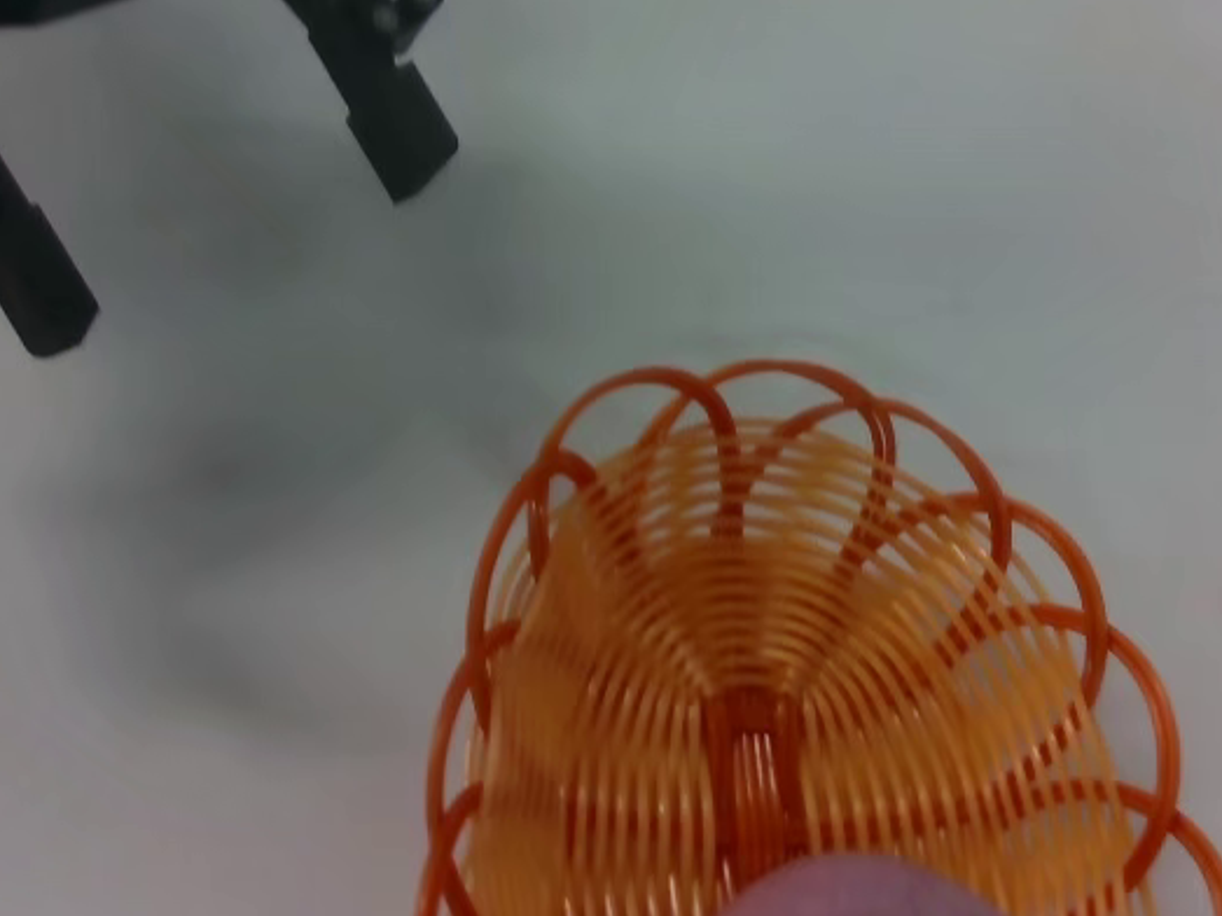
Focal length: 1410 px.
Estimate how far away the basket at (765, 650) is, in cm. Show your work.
Actual size ~ 11.4 cm
Opposite edges: (468, 646), (1134, 646)
Apparent size = 1134 - 468 = 666 px
Depth = focal length * actual size / apparent size = 1410 * 11.4 / 666 = 24.1 cm
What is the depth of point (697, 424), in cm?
26.8
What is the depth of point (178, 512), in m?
0.28
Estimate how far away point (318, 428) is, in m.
0.29
